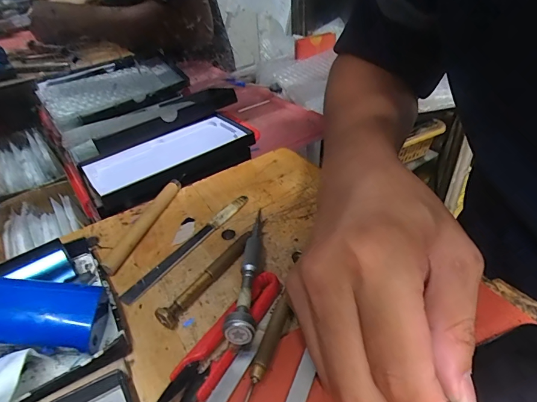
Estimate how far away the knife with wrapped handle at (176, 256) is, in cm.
27.5
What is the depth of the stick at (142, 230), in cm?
29.0
